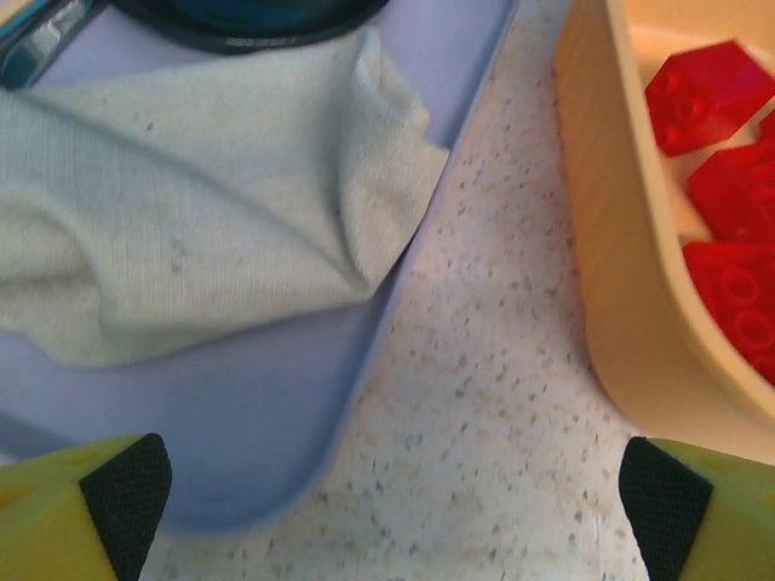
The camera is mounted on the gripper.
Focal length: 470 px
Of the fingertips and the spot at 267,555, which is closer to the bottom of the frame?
The spot at 267,555 is closer to the bottom edge than the fingertips.
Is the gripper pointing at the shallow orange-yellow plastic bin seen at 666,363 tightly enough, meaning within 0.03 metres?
no
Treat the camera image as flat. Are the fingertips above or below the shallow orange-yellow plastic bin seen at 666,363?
In the camera image, the fingertips are below the shallow orange-yellow plastic bin seen at 666,363.
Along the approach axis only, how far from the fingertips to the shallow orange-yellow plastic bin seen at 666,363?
33 millimetres along the approach axis.
